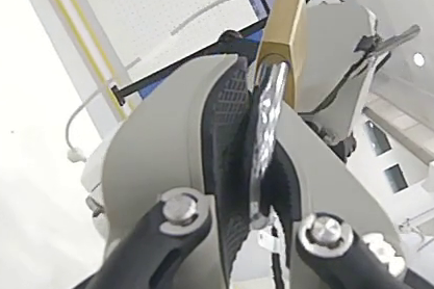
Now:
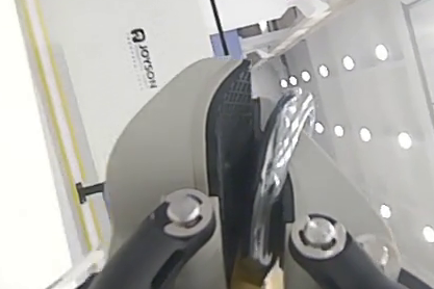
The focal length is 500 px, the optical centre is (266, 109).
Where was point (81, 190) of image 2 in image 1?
[118, 93]
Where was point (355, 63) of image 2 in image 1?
out of view
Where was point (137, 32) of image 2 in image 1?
out of view
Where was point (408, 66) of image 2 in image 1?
out of view
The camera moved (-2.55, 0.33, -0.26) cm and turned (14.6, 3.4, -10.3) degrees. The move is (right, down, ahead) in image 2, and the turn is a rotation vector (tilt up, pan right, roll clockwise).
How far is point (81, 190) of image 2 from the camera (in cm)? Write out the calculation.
In image 1: (118, 93)
Lens distortion: small
Corrected for the turn = (118, 93) rotated by (-14.6, -3.4, 10.3) degrees = (76, 192)
Parallax in x = 76 - 81 = -5 px, too small to triangulate
Estimated depth: about 248.6 cm
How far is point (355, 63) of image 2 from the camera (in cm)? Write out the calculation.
In image 1: out of view, so can't triangulate
Estimated depth: about 788.9 cm
